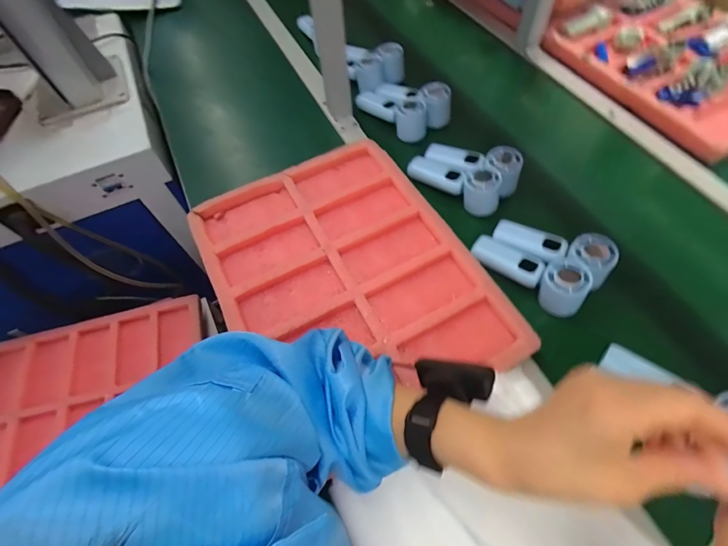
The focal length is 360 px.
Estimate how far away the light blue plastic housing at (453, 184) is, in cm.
57.8
